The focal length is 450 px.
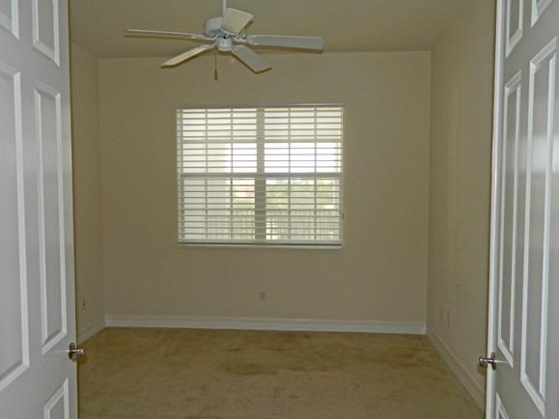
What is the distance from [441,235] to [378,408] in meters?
1.77

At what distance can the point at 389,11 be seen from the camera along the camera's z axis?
3558 mm

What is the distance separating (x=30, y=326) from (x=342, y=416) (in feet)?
7.43

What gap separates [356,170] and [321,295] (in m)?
1.37

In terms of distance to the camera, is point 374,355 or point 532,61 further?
point 374,355

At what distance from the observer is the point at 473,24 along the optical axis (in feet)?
11.1

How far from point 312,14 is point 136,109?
2231 mm

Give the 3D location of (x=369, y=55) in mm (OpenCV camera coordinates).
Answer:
(920, -1577, 4630)

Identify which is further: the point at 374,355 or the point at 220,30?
the point at 374,355

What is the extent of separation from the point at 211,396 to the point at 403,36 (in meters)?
3.48

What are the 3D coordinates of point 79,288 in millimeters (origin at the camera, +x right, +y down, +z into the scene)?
(-1940, 764, 4358)

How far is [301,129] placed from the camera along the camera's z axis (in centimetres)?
470

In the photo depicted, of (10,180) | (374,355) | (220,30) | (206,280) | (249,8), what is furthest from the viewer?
(206,280)

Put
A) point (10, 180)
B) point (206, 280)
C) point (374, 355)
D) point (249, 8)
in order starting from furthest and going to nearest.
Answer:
point (206, 280) > point (374, 355) > point (249, 8) > point (10, 180)

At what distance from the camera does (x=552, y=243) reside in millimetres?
1070

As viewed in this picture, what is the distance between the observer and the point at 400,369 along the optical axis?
3.79 m

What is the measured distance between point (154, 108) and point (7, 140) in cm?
377

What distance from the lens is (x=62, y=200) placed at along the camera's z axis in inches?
62.7

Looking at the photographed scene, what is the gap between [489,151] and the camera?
3.04 meters

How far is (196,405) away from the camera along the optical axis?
3.14 metres

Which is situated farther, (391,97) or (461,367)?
(391,97)

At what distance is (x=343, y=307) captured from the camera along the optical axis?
15.7ft

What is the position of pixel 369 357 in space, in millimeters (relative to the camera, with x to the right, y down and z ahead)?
(810, 1337, 4054)
